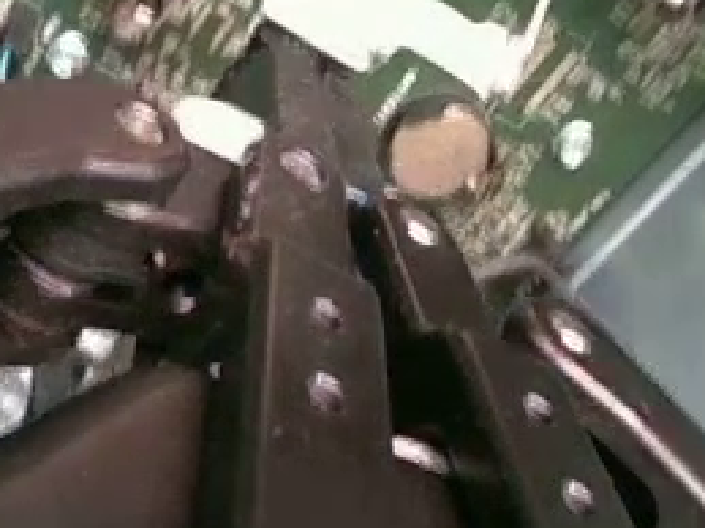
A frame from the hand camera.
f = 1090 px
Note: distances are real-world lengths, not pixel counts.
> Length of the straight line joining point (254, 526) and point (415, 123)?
0.148 m
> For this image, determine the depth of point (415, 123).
0.208 m
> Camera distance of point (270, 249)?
0.100 m
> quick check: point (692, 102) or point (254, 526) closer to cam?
point (254, 526)
